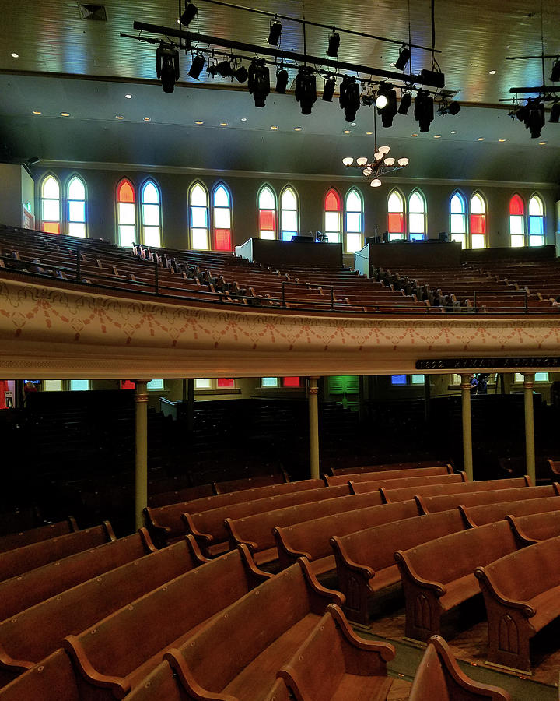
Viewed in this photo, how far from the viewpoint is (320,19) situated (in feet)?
36.7

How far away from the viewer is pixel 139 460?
7.22m

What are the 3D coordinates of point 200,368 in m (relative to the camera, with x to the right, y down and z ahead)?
(-1.08, 0.25, 7.71)

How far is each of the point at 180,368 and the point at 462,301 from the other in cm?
657

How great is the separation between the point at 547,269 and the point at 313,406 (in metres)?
10.3

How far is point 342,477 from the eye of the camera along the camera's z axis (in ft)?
26.2

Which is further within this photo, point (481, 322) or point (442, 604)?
point (481, 322)

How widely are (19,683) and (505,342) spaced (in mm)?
9279

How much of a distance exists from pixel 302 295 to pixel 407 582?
7231 mm

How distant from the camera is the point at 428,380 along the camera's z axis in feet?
46.2

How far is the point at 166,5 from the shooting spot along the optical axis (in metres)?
10.6

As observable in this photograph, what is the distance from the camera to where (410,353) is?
9.74m

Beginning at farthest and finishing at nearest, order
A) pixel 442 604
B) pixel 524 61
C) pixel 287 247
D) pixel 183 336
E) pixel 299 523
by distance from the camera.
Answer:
pixel 287 247, pixel 524 61, pixel 183 336, pixel 299 523, pixel 442 604

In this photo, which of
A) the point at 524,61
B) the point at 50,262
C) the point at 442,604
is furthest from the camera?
the point at 524,61

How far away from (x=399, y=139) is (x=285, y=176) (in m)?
4.04

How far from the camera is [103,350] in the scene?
21.1ft

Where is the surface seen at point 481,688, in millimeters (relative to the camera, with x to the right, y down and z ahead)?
(978, 1637, 2766)

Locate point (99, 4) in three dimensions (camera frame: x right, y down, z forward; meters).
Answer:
(-3.31, -6.35, 10.48)

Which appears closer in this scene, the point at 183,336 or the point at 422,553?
the point at 422,553

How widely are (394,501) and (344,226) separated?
1502 cm

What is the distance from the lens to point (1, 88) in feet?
47.3

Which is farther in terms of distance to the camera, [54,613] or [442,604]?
[442,604]

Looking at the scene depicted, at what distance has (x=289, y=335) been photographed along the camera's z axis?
859 cm
